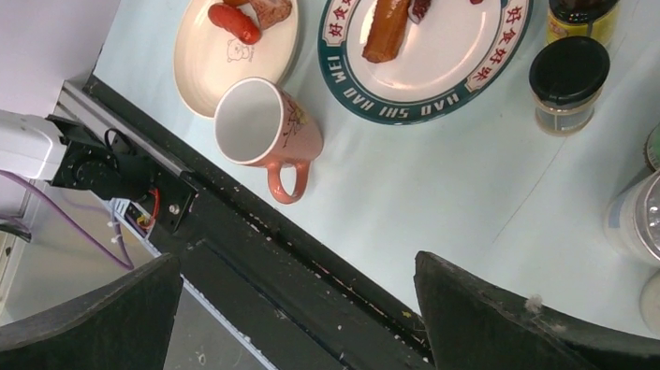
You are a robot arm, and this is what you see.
Suppose the jar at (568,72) and a cup placed at the exact middle of the image trade positions. Which way does the cup travel, right or left?
Right
Going by the picture, should the jar be shifted left or right to make it more off-centre?
Right
